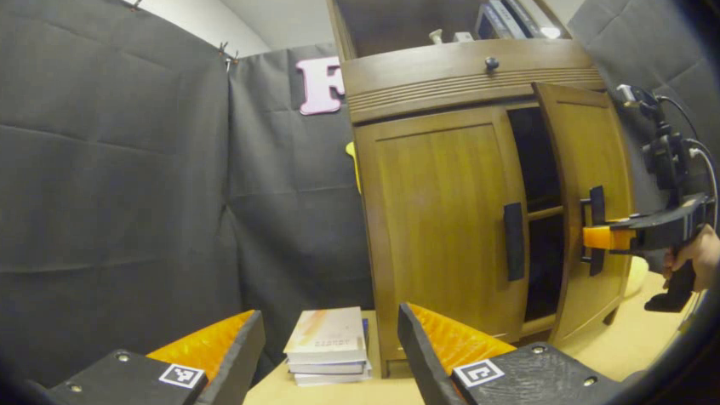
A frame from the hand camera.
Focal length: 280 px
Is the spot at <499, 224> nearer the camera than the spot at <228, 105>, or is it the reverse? The spot at <499, 224>
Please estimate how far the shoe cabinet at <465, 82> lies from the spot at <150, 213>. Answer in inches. 36.0 inches
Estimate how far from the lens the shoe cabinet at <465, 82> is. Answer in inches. 17.4 inches
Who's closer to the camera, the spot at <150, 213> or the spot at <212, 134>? The spot at <150, 213>
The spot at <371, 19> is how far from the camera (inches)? 30.6 inches
